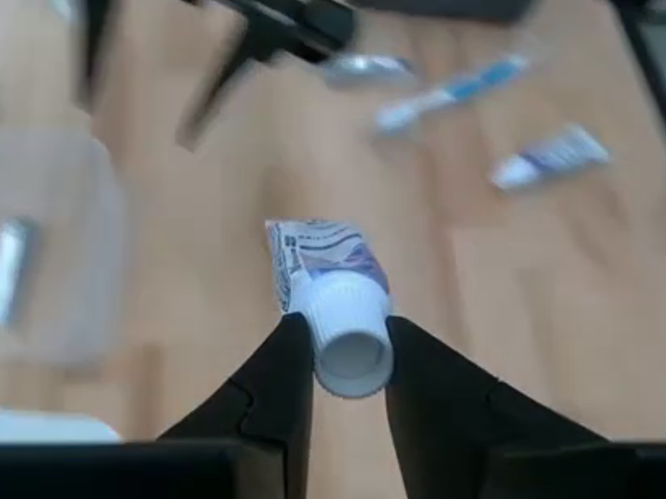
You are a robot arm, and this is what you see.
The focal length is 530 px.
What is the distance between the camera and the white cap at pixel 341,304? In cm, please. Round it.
10cm.
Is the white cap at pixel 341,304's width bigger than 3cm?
no
